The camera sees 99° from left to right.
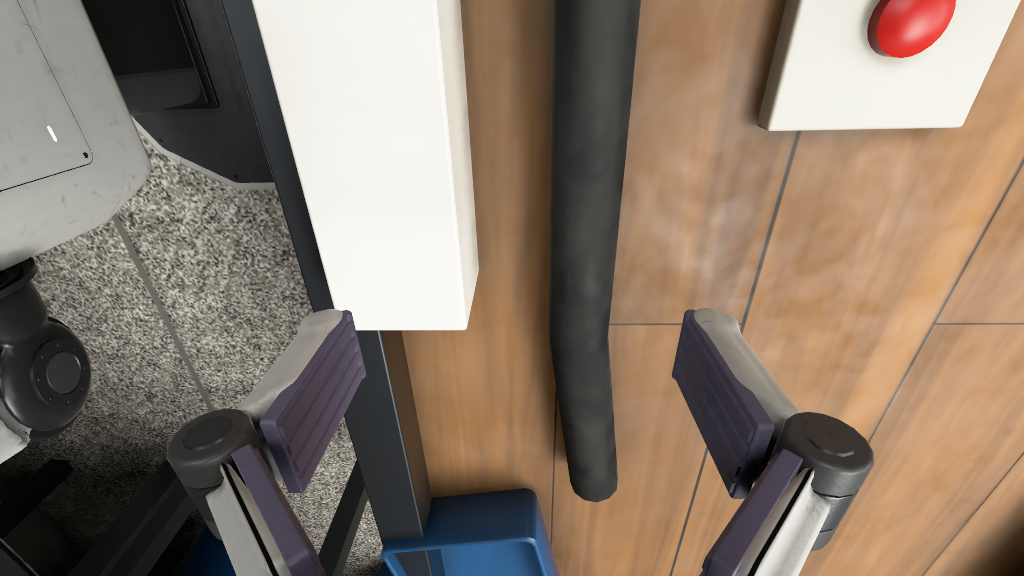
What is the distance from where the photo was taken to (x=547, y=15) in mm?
224

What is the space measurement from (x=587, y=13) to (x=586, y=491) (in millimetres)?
325

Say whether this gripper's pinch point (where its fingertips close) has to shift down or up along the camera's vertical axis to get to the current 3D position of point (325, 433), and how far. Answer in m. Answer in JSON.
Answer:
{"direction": "down", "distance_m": 0.021}

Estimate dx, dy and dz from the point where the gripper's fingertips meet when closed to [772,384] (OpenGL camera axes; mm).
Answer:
(57, -5, 36)

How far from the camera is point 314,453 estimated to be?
0.357 feet

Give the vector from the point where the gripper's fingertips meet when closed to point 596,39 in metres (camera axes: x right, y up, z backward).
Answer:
(0.036, 0.125, -0.059)

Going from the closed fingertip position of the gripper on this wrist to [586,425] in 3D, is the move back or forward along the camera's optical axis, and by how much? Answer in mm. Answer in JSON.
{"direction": "forward", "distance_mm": 179}

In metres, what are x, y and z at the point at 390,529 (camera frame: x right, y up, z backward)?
(-0.106, -0.210, -0.385)

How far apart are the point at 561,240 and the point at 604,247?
0.079 ft

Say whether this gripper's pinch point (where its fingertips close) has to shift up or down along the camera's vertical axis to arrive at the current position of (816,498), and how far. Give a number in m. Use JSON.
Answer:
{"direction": "down", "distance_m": 0.023}

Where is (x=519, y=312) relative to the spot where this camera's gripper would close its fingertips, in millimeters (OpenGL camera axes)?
(4, -1, -180)

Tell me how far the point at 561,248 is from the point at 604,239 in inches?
0.97

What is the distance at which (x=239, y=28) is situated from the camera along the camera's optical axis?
19.6 centimetres

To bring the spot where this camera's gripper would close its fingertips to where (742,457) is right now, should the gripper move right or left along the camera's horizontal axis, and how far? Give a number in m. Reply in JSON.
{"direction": "right", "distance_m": 0.048}

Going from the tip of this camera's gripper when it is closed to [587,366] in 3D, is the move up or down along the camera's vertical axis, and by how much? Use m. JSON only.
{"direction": "down", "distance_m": 0.035}

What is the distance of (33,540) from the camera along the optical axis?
1884 mm

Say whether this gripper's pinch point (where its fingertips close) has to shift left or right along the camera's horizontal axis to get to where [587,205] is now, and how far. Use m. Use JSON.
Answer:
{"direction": "right", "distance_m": 0.038}

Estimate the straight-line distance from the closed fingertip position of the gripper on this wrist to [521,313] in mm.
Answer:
180

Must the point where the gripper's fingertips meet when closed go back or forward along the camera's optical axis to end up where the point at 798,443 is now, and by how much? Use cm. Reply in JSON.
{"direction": "back", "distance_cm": 5.1}

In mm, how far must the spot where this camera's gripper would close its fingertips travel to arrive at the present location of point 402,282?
108
